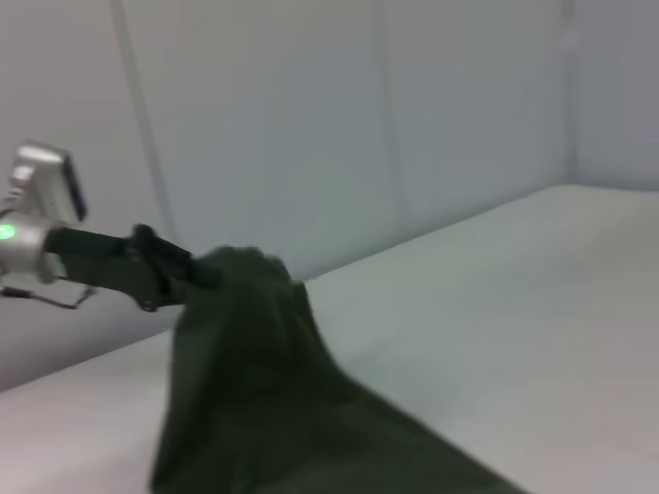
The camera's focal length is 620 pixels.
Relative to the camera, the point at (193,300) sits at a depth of 21.6in.
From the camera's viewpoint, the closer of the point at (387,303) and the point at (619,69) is the point at (387,303).
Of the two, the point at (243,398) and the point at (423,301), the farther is the point at (423,301).
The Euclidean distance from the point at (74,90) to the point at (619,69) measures 33.6in.
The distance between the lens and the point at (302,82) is 36.6in.
